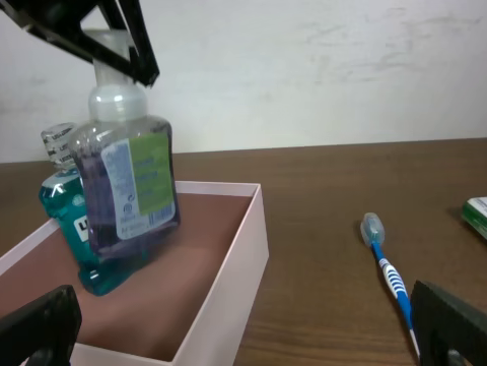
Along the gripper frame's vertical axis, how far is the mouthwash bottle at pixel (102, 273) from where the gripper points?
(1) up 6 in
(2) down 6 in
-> 2
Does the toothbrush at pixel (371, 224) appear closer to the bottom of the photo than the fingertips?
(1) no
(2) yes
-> 1
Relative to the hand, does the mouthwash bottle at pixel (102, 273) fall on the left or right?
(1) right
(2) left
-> 2
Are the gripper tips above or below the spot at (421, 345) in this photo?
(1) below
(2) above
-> 2
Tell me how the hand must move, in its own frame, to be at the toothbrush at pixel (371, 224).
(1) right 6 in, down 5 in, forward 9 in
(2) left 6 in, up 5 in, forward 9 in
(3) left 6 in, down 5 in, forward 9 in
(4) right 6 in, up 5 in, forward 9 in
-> 1
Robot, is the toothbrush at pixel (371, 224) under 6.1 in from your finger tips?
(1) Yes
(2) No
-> 2
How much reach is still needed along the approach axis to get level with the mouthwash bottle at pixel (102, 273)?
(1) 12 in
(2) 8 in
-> 2
